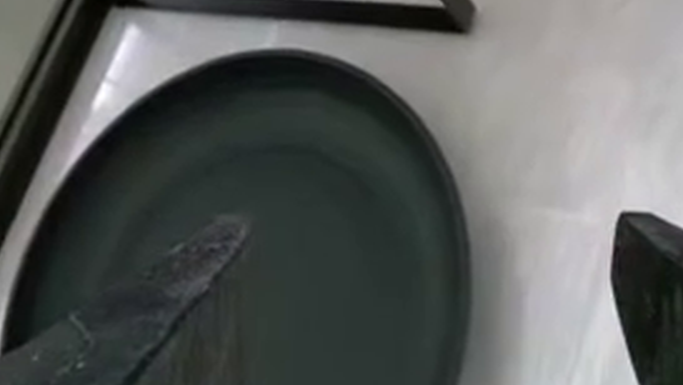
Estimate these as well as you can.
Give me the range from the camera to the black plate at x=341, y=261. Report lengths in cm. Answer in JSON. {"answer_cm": 29.6}
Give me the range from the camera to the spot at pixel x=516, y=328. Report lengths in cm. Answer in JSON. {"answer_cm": 26.2}
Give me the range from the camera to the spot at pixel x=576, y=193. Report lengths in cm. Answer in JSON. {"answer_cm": 26.6}
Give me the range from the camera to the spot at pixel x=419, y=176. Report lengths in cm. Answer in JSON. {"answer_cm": 27.9}
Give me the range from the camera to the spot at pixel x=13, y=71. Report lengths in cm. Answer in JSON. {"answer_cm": 175.0}
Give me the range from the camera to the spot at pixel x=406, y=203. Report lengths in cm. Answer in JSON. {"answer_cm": 28.6}
